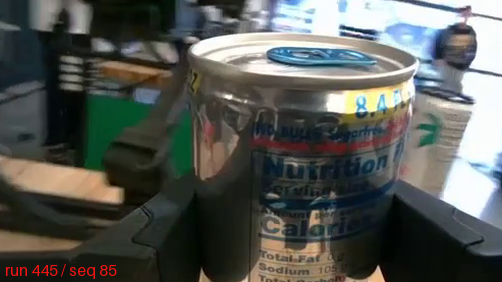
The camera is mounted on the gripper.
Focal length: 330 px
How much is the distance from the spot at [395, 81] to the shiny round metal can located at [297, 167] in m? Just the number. 0.027
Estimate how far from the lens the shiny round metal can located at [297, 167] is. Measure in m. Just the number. 0.067
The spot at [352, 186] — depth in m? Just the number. 0.070
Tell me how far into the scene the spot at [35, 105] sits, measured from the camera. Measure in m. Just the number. 3.012
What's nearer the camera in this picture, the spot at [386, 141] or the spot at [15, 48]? spot at [386, 141]
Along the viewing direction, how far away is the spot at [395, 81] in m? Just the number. 0.066
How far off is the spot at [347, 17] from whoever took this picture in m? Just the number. 3.611
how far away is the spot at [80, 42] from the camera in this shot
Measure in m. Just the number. 1.570
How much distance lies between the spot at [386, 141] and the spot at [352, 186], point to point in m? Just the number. 0.012
